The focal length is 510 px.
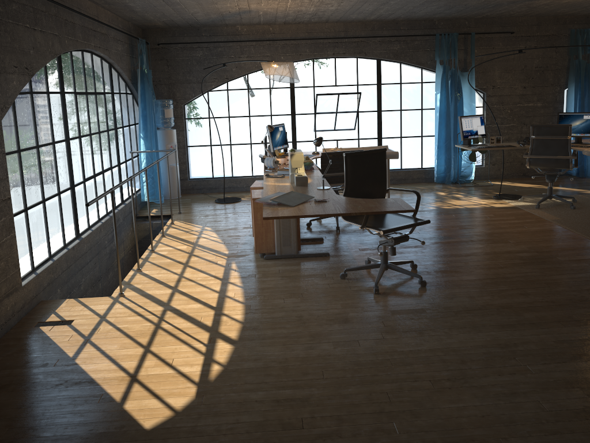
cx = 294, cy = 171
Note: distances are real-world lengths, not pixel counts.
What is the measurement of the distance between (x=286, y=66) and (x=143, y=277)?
285cm

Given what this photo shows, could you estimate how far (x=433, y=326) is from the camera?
3220 mm

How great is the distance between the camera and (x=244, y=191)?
7986mm

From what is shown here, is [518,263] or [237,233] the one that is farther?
[237,233]

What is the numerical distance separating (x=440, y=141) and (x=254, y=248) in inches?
162

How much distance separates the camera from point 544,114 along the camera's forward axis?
808cm

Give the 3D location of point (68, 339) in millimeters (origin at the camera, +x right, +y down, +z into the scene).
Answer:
(-1439, 1062, 3229)

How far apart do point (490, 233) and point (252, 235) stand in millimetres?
2467

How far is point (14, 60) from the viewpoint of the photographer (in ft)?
11.9

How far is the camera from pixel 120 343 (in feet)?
10.3

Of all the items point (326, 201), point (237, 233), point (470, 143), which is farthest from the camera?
point (470, 143)

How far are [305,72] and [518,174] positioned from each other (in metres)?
14.6

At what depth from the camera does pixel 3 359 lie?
300 cm

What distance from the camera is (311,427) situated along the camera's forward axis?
2293mm

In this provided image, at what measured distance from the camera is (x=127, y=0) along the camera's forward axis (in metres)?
5.36

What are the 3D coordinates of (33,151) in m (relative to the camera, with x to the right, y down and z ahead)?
(-14.87, -1.17, 28.94)

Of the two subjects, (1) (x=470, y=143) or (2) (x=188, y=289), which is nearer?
(2) (x=188, y=289)

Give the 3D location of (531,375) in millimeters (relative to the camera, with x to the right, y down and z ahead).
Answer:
(1226, 1052, 2636)

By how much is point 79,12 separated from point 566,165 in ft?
18.0

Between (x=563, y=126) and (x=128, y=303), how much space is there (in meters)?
5.11

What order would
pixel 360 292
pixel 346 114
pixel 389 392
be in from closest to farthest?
pixel 389 392
pixel 360 292
pixel 346 114

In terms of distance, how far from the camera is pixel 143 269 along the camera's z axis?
14.7ft

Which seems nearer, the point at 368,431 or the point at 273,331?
the point at 368,431
